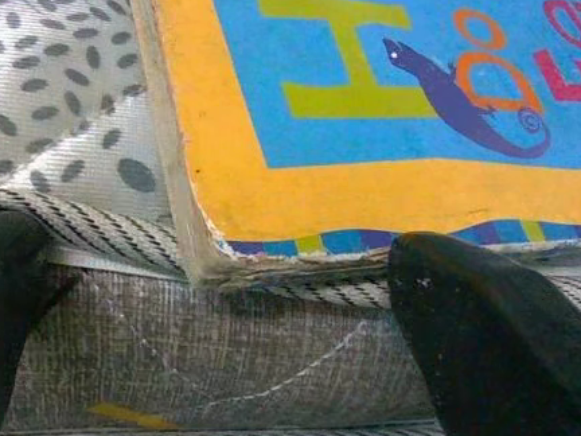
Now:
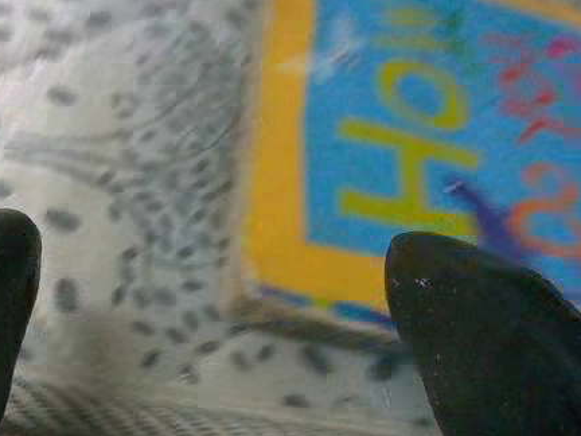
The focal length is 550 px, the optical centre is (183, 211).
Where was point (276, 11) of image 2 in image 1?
out of view
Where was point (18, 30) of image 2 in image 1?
out of view
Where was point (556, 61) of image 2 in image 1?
out of view
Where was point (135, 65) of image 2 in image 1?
out of view
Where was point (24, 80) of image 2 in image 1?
out of view
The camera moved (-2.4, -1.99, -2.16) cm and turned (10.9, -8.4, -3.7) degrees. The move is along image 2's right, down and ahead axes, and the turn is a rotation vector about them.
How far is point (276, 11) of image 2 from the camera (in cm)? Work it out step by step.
Match in image 1: out of view, so can't triangulate
Depth by eye ≈ 18.9 cm
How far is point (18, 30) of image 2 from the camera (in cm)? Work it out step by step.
Match in image 1: out of view, so can't triangulate
Depth by eye ≈ 16.8 cm
